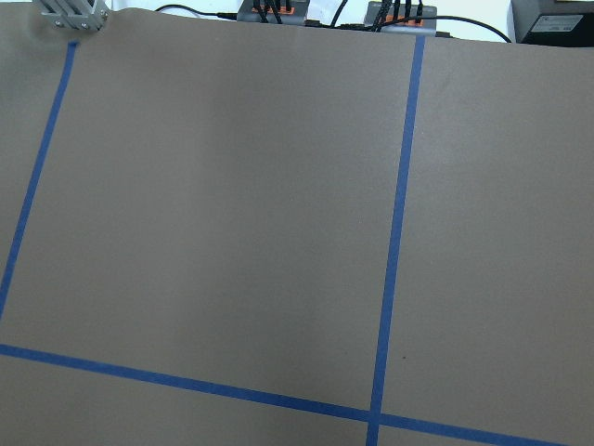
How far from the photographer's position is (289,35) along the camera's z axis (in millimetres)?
489

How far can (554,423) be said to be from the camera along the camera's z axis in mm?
379

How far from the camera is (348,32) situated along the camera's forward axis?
48.3cm

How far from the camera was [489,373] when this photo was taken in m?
0.393

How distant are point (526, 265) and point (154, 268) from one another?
36.9cm

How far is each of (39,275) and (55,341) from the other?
0.072 metres

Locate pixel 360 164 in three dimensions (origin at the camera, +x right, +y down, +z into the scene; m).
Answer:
(0.066, -0.059, 0.448)

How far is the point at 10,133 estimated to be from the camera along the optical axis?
49.2cm

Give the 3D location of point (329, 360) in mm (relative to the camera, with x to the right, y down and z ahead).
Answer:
(31, 132, 407)

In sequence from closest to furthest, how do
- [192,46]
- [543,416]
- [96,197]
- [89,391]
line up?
[543,416]
[89,391]
[96,197]
[192,46]

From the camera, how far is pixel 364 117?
1.506 ft

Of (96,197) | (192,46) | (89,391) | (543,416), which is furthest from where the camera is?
(192,46)

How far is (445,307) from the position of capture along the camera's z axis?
0.409 m

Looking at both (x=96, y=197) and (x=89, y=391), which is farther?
(x=96, y=197)

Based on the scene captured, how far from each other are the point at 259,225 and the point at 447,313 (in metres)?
0.204

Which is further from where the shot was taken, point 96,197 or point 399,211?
point 96,197

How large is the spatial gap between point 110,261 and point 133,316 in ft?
0.207

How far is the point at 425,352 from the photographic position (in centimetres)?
40.2

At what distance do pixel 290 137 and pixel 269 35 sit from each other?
0.129m

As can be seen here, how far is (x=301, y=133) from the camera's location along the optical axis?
0.461 m

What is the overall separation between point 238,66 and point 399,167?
0.215 meters

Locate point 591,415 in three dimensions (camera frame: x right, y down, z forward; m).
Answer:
(0.262, 0.173, 0.378)
